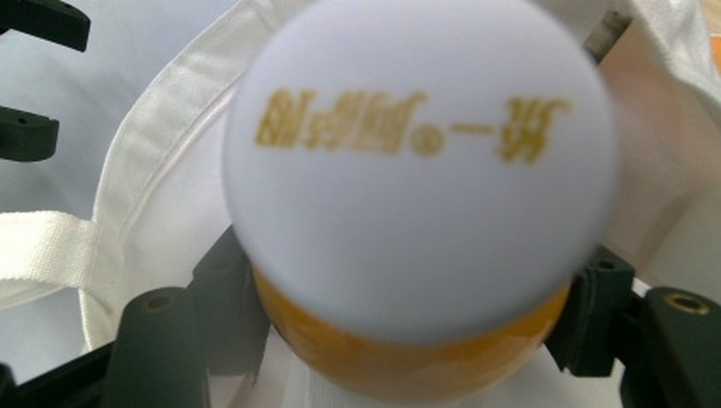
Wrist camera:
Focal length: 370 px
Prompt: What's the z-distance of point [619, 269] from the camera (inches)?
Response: ~2.8 in.

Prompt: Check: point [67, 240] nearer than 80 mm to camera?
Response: No.

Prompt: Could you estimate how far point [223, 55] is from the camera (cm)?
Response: ~18.0 cm.

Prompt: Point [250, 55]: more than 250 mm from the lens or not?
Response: No.

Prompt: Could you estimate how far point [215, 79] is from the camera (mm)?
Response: ~184 mm.

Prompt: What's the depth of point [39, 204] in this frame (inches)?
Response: ~9.9 in.

